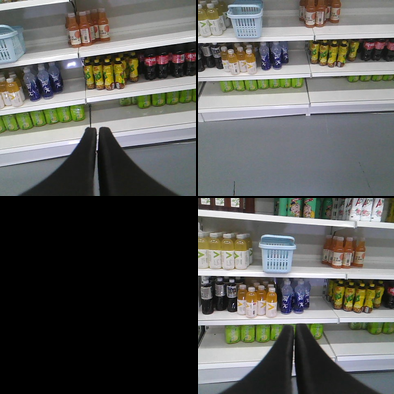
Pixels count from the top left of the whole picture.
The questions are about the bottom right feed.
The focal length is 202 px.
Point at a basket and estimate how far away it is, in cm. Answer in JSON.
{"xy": [276, 254], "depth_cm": 106.5}
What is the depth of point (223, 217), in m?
0.99
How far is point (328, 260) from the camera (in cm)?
138.1
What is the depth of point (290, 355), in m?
0.08
